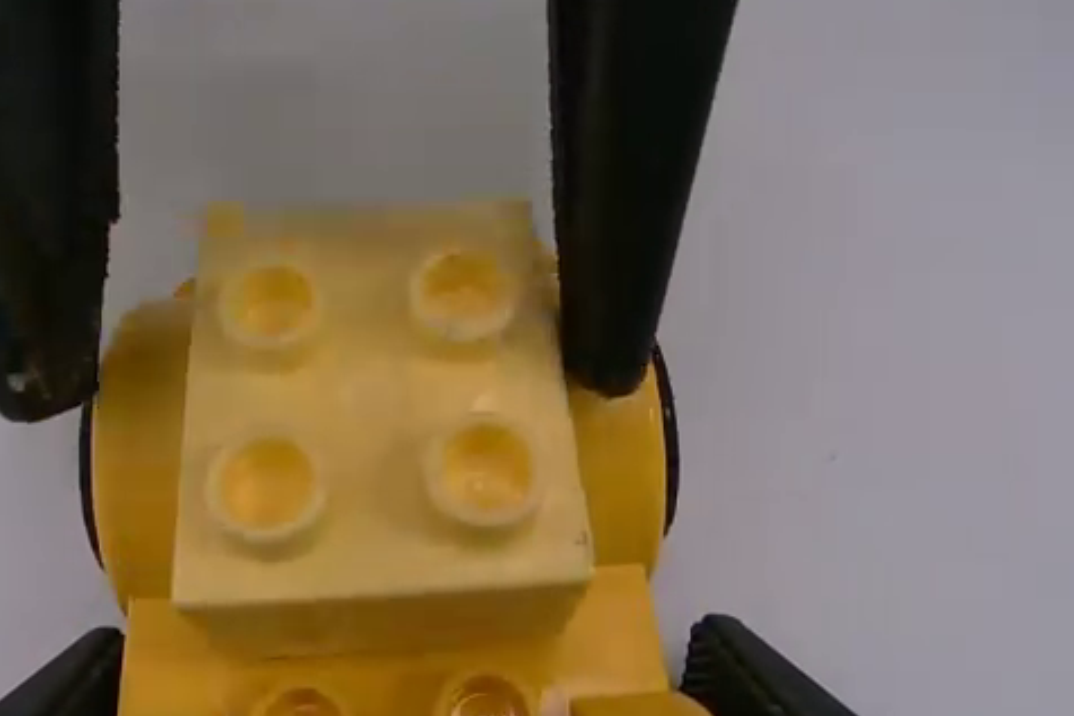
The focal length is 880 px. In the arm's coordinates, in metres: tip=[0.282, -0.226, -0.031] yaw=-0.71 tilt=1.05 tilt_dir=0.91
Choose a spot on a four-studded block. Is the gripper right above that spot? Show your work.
Four-studded block: pixel (382, 482)
Where the gripper would land: (411, 674)
Error right in the picture ≈ 0.001 m
Error up in the picture ≈ 0.008 m
Picture right, in the arm's axes = (cos(yaw), sin(yaw)) = (cos(-0.71), sin(-0.71)) = (0.758, -0.652)
Picture up, in the arm's axes = (-sin(yaw), cos(yaw)) = (0.652, 0.758)
Move = error right · picture right + error up · picture up = 0.001 · (0.758, -0.652) + 0.008 · (0.652, 0.758) = (0.006, 0.005) m
Target = tip + move = (0.282, -0.226) + (0.006, 0.005) = (0.288, -0.221) m
Distance to move = √(0.006² + 0.005²) = 0.008 m
Lined up (within 0.02 m)? 0.008 < 0.02, so yes
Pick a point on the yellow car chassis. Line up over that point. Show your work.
Yellow car chassis: pixel (626, 642)
Where the gripper would land: (411, 674)
Error right in the picture ≈ 0.022 m
Error up in the picture ≈ -0.001 m
Picture right, in the arm's axes = (cos(yaw), sin(yaw)) = (cos(-0.71), sin(-0.71)) = (0.758, -0.652)
Picture up, in the arm's axes = (-sin(yaw), cos(yaw)) = (0.652, 0.758)
Move = error right · picture right + error up · picture up = 0.022 · (0.758, -0.652) + (-0.001) · (0.652, 0.758) = (0.016, -0.015) m
Target = tip + move = (0.282, -0.226) + (0.016, -0.015) = (0.298, -0.241) m
Distance to move = √(0.016² + (-0.015)²) = 0.022 m
Already lined up (within 0.02 m)? 0.022 ≥ 0.02, so no
